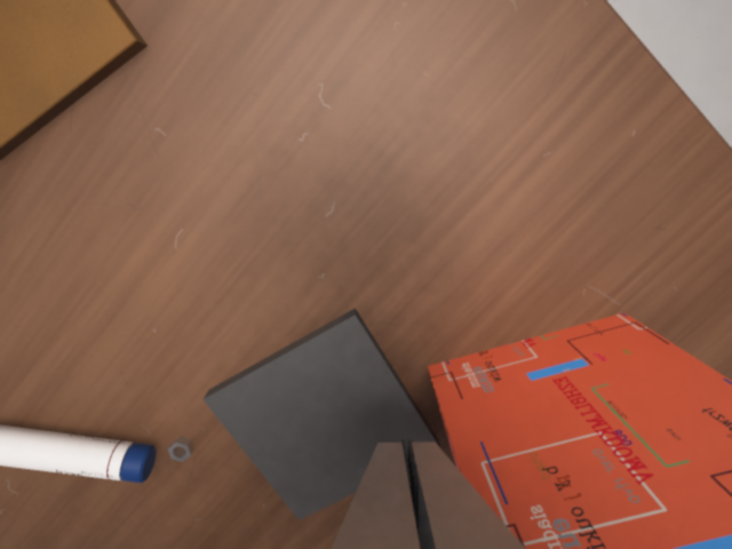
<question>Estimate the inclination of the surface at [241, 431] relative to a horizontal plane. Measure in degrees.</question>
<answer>0 degrees.</answer>
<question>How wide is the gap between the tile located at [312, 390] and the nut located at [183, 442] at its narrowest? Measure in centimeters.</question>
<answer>2.3 cm.</answer>
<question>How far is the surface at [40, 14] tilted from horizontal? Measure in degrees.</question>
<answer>0 degrees.</answer>
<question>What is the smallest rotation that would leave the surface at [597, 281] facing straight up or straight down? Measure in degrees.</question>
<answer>0 degrees.</answer>
